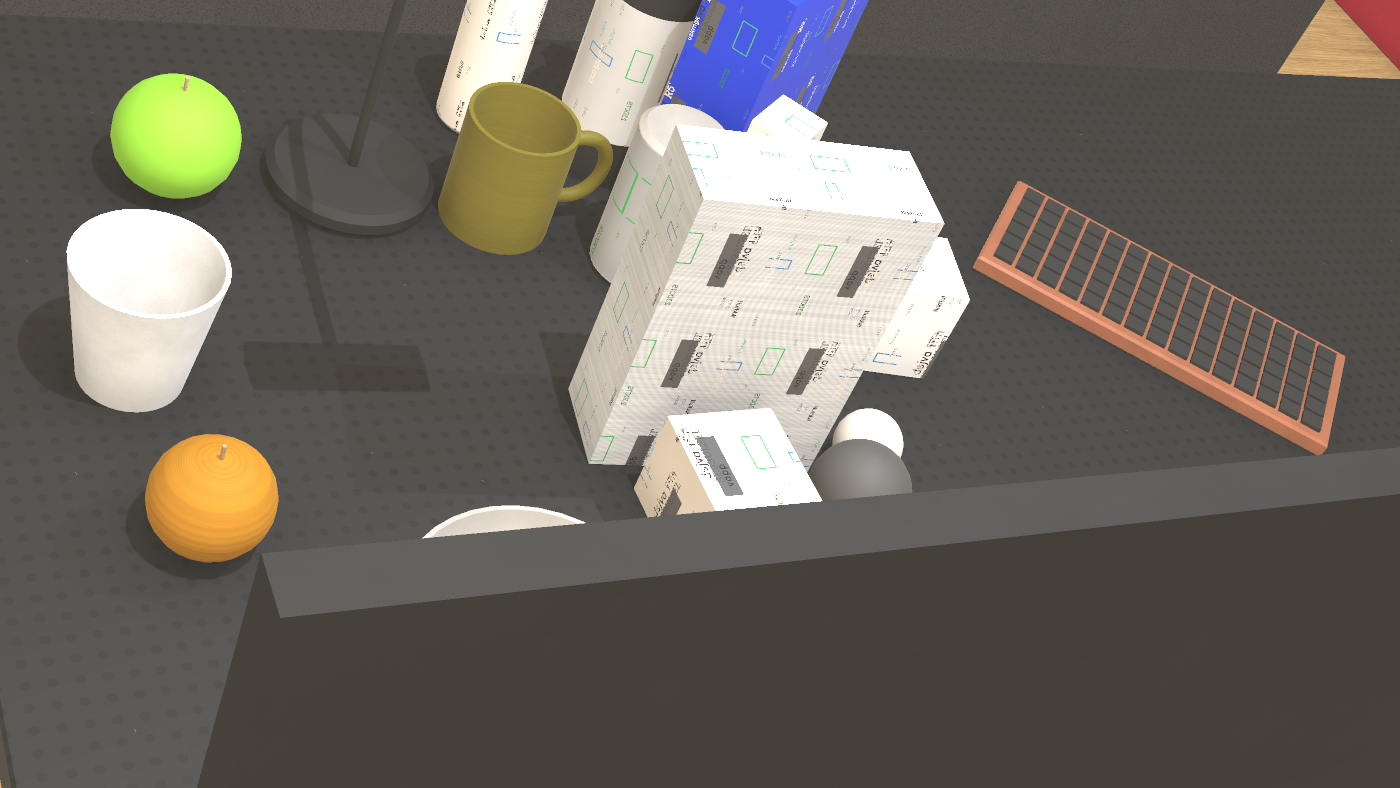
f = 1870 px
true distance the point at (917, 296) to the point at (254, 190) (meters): 0.45
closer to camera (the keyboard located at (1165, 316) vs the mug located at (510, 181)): mug
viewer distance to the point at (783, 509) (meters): 0.53
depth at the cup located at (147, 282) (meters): 1.09
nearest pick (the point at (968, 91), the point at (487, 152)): point at (487, 152)
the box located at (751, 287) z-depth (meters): 1.08
